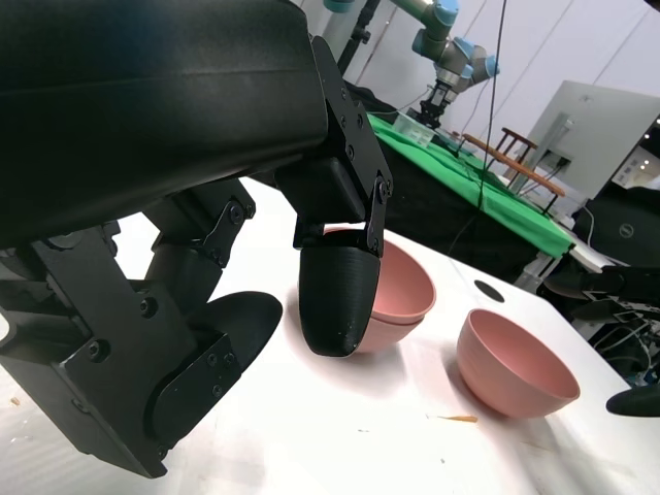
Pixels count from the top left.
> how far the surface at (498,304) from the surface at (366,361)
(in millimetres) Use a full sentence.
As the crow flies, the surface at (498,304) to the surface at (366,361) is 382 millimetres.
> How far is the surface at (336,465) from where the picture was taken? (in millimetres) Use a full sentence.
From where the picture was taken, the surface at (336,465) is about 247 millimetres away.
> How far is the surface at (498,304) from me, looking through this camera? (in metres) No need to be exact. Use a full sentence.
The surface at (498,304) has a depth from the camera of 0.65 metres.
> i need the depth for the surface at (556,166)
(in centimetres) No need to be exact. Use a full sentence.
The depth of the surface at (556,166) is 166 centimetres.
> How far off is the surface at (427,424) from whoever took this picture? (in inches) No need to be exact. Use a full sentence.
Looking through the camera, the surface at (427,424) is about 13 inches away.
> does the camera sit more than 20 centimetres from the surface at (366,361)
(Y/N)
Y
